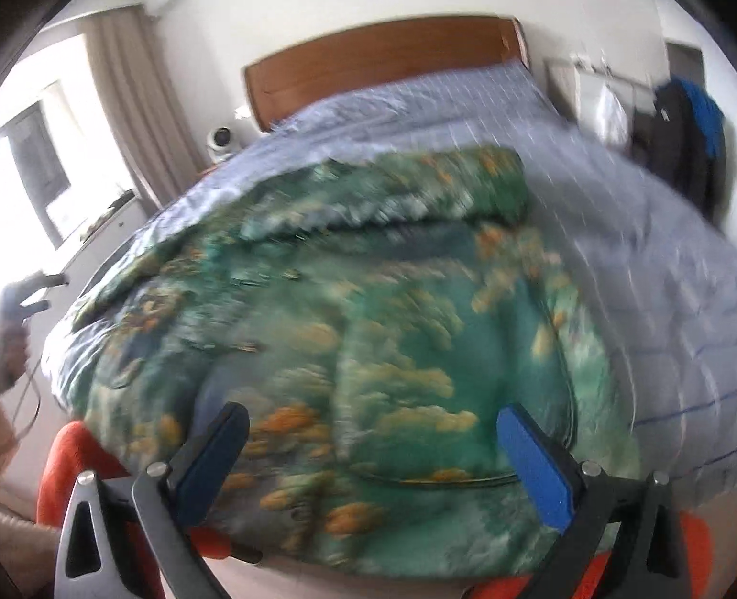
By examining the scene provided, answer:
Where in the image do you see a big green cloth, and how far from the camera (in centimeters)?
[368,336], 18.8 centimeters

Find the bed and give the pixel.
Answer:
(654,288)

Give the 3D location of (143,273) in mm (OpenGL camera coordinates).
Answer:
(-409, 55, -418)

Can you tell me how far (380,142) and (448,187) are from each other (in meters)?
0.504

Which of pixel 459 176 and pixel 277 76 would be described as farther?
pixel 277 76

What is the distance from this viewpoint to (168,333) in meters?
0.243

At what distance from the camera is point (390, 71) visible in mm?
1379

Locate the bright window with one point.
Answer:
(33, 173)

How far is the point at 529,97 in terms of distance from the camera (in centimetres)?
104.5

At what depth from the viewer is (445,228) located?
28.2 cm

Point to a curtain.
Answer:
(128, 96)

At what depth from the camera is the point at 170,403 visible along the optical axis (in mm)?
177

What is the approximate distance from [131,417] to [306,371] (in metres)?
0.189

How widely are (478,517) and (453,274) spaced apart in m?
0.166

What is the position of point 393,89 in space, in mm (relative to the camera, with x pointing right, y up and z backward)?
(136, 1170, -1315)

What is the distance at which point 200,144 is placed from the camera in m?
1.960

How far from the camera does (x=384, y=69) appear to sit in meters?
1.377

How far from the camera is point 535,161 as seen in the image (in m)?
0.449

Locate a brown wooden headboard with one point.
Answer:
[382,58]

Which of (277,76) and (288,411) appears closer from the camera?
(288,411)

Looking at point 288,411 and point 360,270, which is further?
point 360,270

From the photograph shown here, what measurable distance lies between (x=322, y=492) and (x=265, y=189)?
1.681ft
